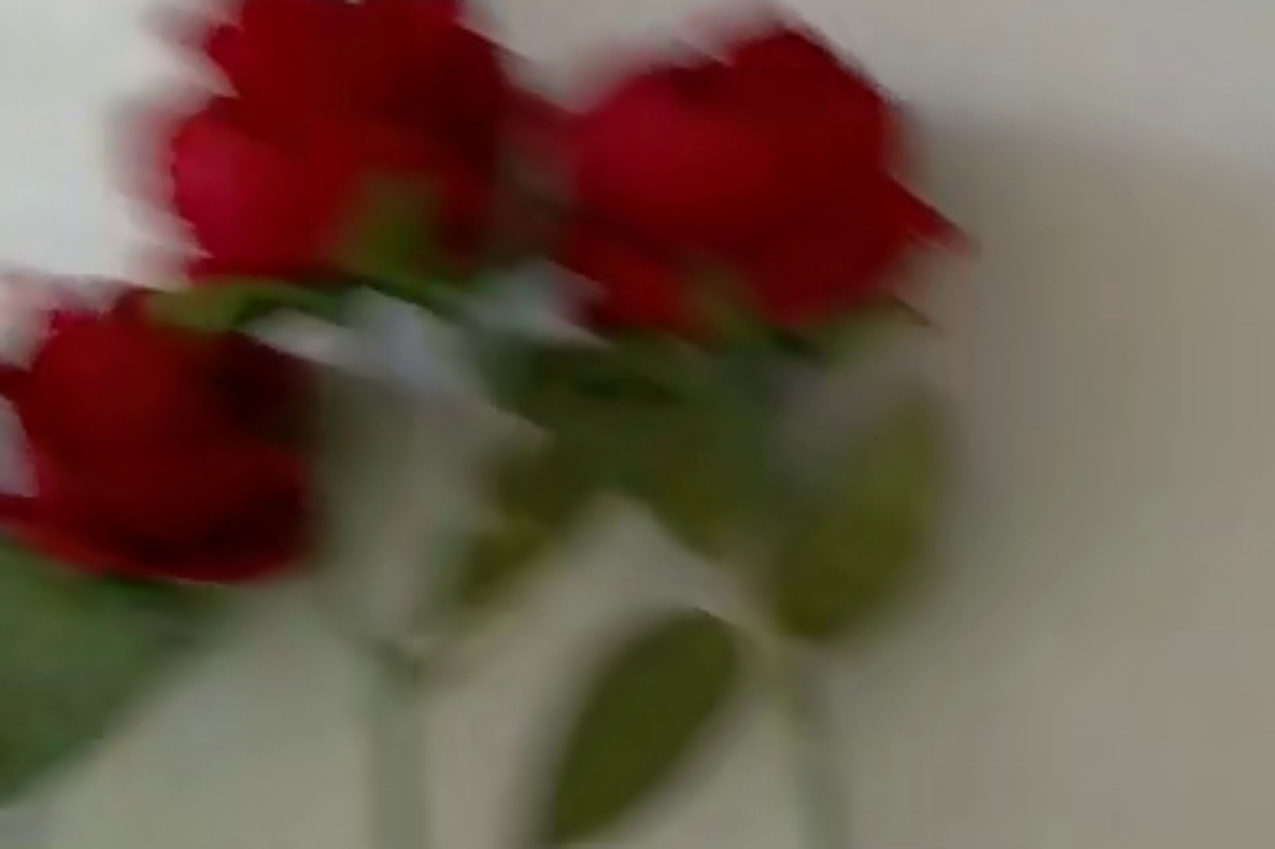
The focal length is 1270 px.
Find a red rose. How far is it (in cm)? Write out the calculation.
Pixel: (127, 437)
Opposite edges: (153, 317), (153, 576)
Apparent size = 576 - 317 = 259 px
True size ≈ 5.7 cm
Distance from the camera = focal length * true size / apparent size = 1270 * 5.7 / 259 = 27.9 cm
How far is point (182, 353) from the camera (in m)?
0.274
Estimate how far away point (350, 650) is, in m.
0.308
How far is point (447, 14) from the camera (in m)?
0.264
